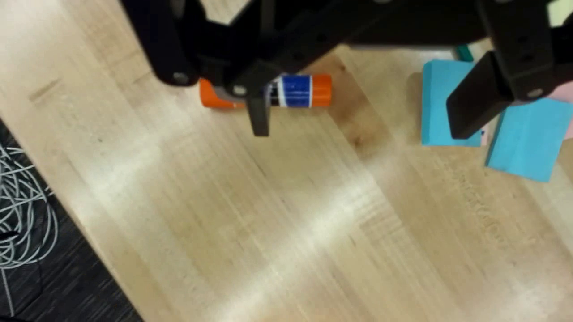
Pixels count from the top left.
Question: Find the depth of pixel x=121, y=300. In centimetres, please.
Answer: 98.6 centimetres.

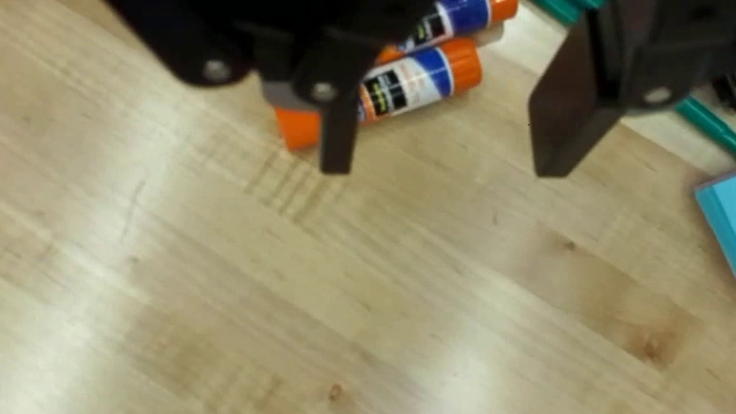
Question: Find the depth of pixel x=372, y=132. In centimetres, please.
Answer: 29.0 centimetres.

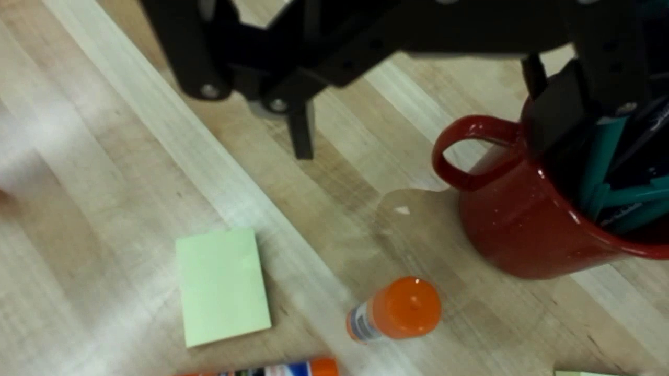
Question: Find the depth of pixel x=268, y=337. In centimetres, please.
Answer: 22.6 centimetres.

